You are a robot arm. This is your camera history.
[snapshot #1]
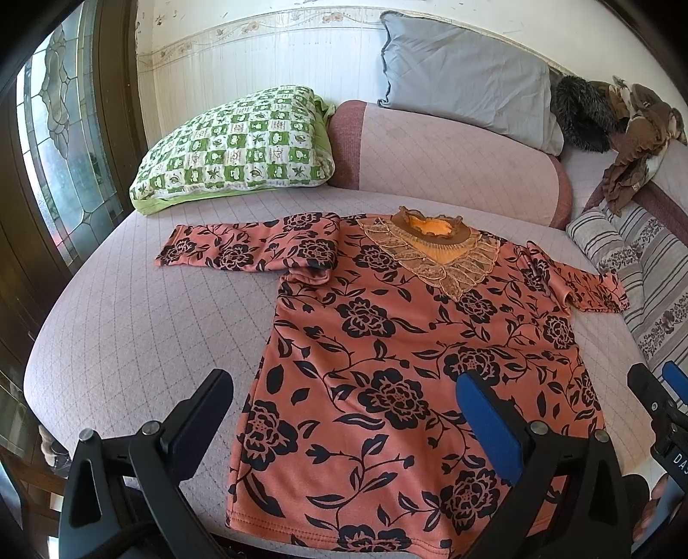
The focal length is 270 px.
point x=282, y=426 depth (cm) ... 21.7
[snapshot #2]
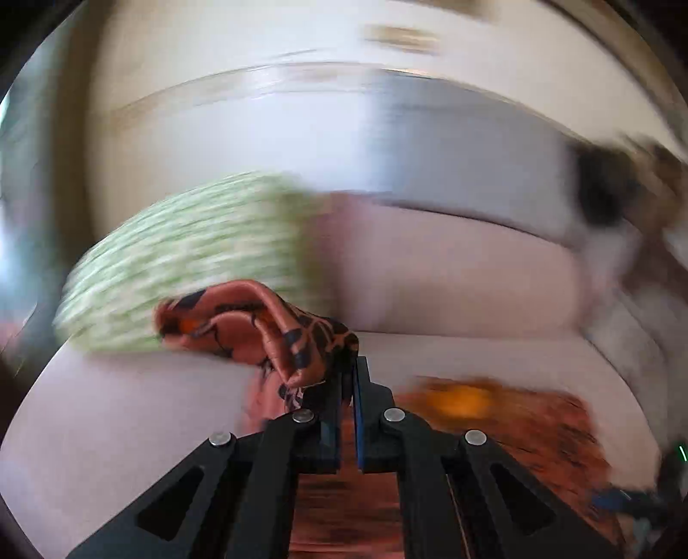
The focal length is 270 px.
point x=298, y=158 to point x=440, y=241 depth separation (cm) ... 14.9
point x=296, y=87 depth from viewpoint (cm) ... 51.0
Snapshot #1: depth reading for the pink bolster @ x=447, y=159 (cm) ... 54.6
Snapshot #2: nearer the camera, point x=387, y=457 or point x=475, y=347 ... point x=387, y=457
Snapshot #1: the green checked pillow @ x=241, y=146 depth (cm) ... 44.3
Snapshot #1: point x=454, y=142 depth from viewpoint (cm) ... 52.6
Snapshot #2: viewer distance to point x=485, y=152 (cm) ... 45.0
